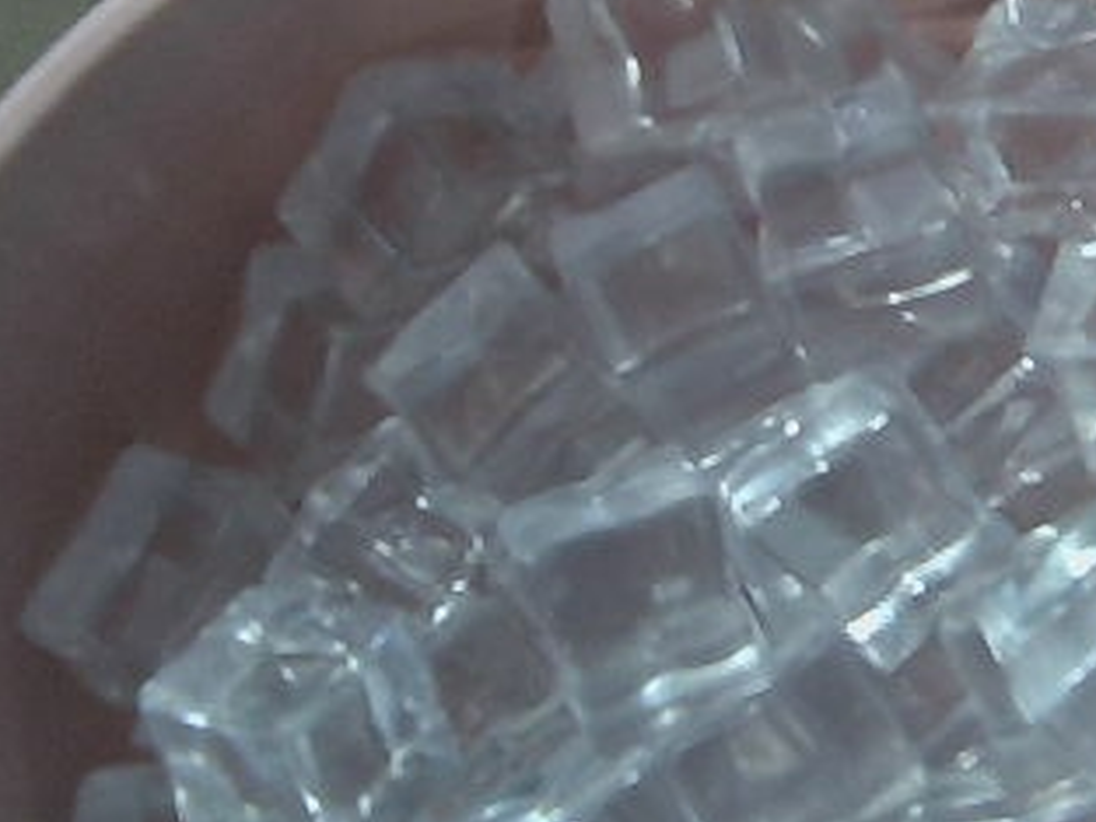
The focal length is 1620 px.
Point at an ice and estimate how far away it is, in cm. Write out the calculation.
Position in the image: (176, 533)
Opposite edges: (85, 678), (216, 471)
Size in the image = sqrt((216 - 85)^2 + (678 - 471)^2) = 245 px
Real size ≈ 2.6 cm
Distance from the camera = focal length * real size / size in the image = 1620 * 2.6 / 245 = 17.2 cm
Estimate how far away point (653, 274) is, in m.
0.181
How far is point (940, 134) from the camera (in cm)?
18.5
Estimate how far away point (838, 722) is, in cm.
17.9
